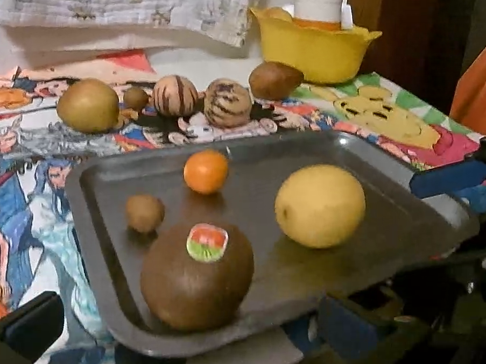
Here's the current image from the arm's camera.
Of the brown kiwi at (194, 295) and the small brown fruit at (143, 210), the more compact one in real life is the small brown fruit.
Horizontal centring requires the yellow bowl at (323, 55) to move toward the left.
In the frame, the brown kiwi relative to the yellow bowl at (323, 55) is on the left.
